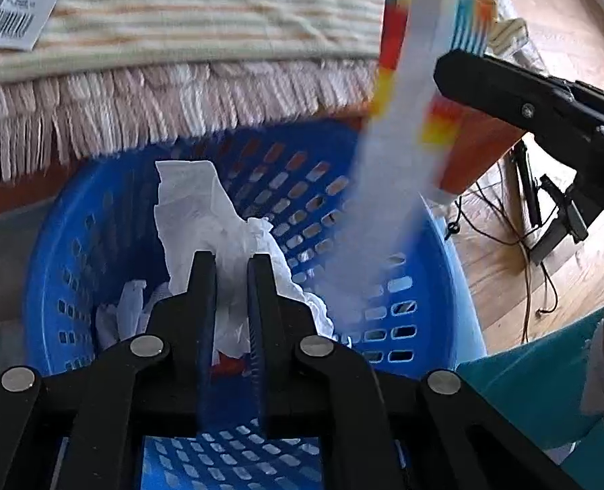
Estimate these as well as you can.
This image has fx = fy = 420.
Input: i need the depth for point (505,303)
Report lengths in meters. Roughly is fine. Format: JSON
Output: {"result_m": 0.68}
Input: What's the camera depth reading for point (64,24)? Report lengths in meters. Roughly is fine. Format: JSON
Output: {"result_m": 0.13}
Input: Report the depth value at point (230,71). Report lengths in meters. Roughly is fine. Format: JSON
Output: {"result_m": 0.17}
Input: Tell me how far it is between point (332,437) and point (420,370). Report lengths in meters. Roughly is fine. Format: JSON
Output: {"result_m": 0.22}
